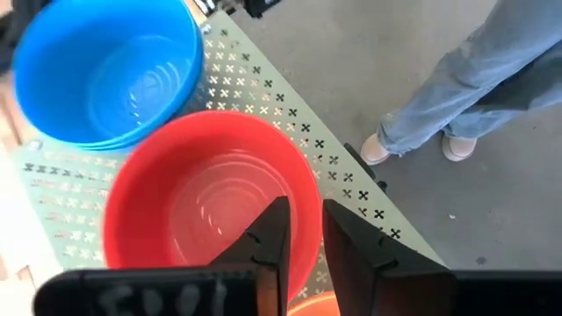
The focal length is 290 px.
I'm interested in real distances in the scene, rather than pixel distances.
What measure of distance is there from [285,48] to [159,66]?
3.867ft

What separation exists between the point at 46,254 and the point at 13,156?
0.179 meters

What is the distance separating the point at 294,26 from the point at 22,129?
1.186 m

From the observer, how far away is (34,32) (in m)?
0.183

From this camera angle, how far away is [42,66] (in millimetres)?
188

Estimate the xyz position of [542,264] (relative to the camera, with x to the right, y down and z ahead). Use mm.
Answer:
(919, 370, 1000)

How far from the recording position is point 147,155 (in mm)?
167

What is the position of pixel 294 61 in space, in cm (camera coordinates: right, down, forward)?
(5.0, -45.0, 128.4)

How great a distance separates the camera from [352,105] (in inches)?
47.45

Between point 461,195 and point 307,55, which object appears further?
point 307,55

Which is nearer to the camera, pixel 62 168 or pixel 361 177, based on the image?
pixel 361 177

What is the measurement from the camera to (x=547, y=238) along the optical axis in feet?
3.345

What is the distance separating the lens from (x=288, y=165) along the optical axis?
173 millimetres

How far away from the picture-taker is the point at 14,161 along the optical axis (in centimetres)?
22.7

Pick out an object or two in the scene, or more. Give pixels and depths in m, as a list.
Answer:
- red bowl (206,197): 0.196 m
- matt perforated metal plate (262,83): 0.225 m

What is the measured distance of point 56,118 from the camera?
18.3 cm

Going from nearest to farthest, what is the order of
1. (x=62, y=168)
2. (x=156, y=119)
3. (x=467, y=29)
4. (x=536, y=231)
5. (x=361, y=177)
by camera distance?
(x=156, y=119)
(x=361, y=177)
(x=62, y=168)
(x=536, y=231)
(x=467, y=29)

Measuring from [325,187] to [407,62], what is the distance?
1249 millimetres
